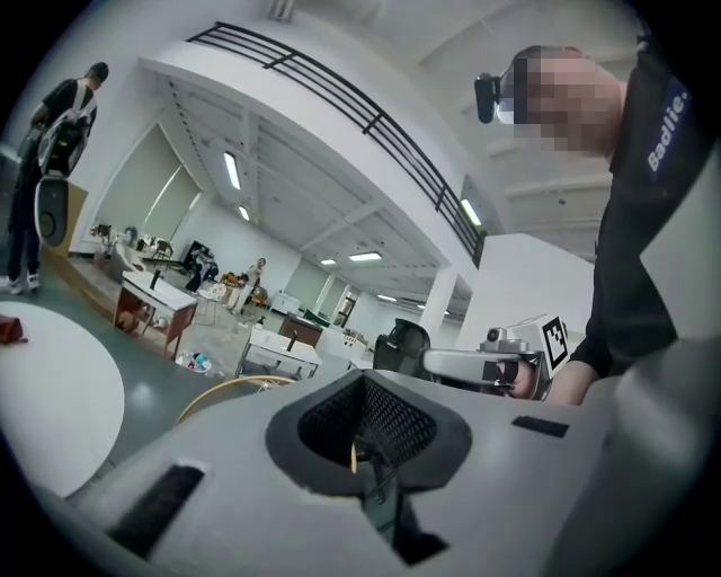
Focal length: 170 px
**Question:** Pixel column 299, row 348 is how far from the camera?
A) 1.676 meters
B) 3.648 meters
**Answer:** A)

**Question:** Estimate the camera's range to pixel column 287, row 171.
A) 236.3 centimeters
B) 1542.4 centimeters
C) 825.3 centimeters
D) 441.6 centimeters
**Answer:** A)

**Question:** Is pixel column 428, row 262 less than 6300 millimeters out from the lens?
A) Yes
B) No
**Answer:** A)

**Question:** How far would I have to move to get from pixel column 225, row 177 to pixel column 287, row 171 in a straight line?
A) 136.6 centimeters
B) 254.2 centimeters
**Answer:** B)

